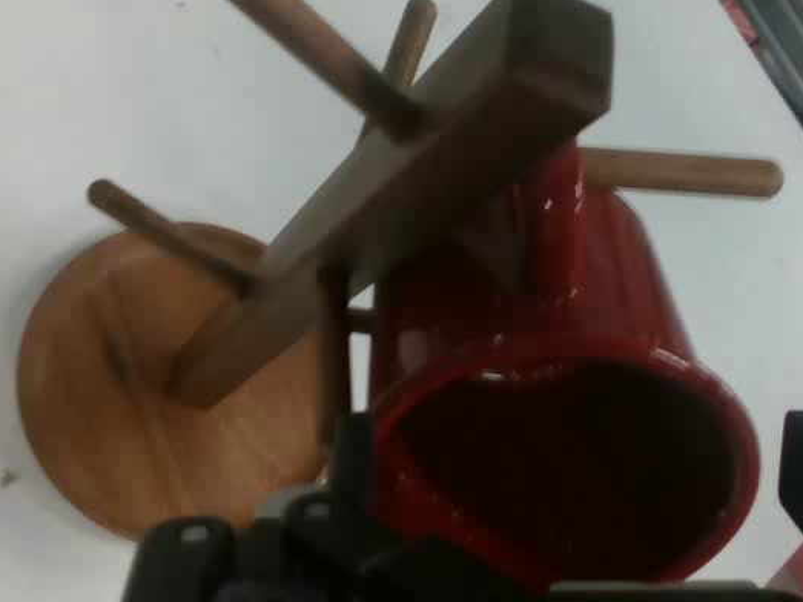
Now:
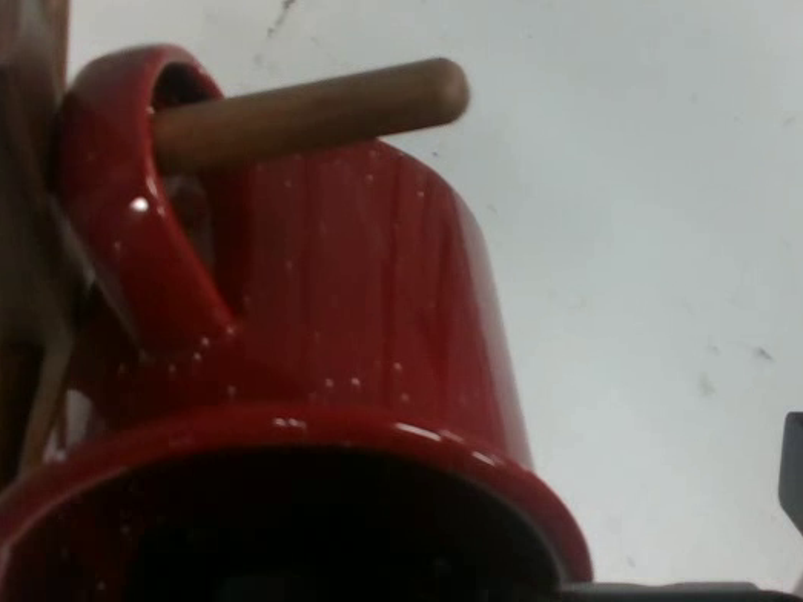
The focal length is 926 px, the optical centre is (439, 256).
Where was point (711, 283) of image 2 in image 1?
hidden
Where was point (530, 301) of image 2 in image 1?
hidden
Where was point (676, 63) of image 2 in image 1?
hidden
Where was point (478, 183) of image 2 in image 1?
hidden
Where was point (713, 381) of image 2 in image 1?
hidden
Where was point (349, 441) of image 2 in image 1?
[665, 375]
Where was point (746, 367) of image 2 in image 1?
hidden
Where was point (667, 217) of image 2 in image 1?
hidden
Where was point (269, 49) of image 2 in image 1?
hidden
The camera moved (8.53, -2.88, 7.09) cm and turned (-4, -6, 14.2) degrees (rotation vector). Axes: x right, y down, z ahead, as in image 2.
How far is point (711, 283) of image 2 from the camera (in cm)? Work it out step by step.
In image 1: hidden, so can't triangulate
Estimated depth ≈ 49.5 cm
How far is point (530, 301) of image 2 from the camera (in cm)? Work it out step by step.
In image 1: hidden, so can't triangulate
Estimated depth ≈ 46.2 cm
